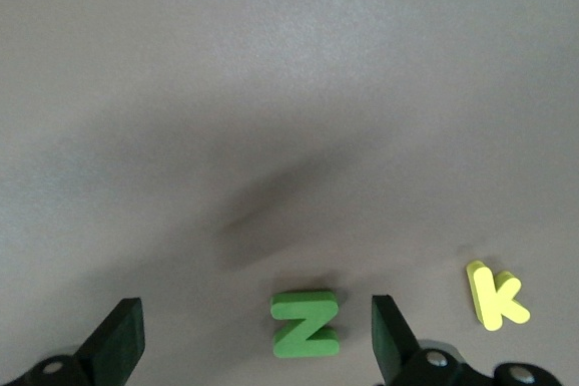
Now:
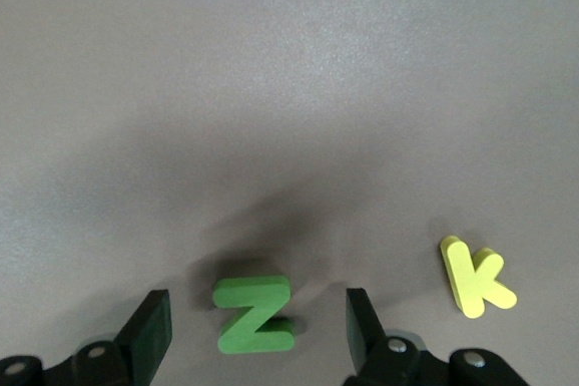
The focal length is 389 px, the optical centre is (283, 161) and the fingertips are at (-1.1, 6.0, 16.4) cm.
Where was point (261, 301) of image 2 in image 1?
[312, 315]
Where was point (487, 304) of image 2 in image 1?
[504, 319]
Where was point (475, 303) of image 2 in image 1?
[494, 318]
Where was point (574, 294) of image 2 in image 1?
[578, 311]
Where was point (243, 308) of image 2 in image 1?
[297, 320]
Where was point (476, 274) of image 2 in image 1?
[497, 294]
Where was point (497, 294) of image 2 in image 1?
[514, 311]
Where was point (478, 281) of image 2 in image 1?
[498, 300]
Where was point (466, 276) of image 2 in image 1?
[488, 295]
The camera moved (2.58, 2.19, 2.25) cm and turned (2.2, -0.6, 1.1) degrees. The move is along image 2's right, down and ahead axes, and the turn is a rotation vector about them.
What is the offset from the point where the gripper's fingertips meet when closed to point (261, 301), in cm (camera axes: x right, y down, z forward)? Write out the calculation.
In image 1: (312, 315)
Lens distortion: small
With the camera's turn undone = (312, 315) rotated by (-2.2, 0.6, -1.1) degrees = (320, 332)
Shift in x = 320 - 261 = 59 px
Pixels from centre = 320 - 283 = 37 px
Depth = (focal length × move right - pixels from centre × move ahead) / shift = (389 × 2.58 - 37 × 2.25) / 59 = (1003.62 - 83.25) / 59 = 920.37 / 59 = 15.6 cm
Right of the camera = (x - centre x) × depth / focal length = (261 - 283) × 15.6 / 389 = -0.9 cm
Down from the camera = (y - centre y) × depth / focal length = (301 - 161) × 15.6 / 389 = 5.6 cm
From the fingertips = (right, down, depth) - fingertips = (-0.9, 5.6, 15.6) - (-1.1, 6.0, 16.4) = (0.2, -0.4, -0.8) cm
Between the fingers? yes
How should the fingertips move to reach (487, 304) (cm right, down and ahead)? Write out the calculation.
In image 1: (504, 319)
Lens distortion: small
With the camera's turn undone = (504, 319) rotated by (-2.2, 0.6, -1.1) degrees = (516, 333)
Shift in x = 516 - 487 = 29 px
Pixels from centre = 516 - 283 = 233 px
Depth = (focal length × move right - pixels from centre × move ahead) / shift = (389 × 2.58 - 233 × 2.25) / 29 = (1003.62 - 524.25) / 29 = 479.37 / 29 = 16.5 cm
Right of the camera = (x - centre x) × depth / focal length = (487 - 283) × 16.5 / 389 = 8.7 cm
Down from the camera = (y - centre y) × depth / focal length = (304 - 161) × 16.5 / 389 = 6.1 cm
From the fingertips = (right, down, depth) - fingertips = (8.7, 6.1, 16.5) - (-1.1, 6.0, 16.4) = (9.8, 0.1, 0.1) cm
Between the fingers? no
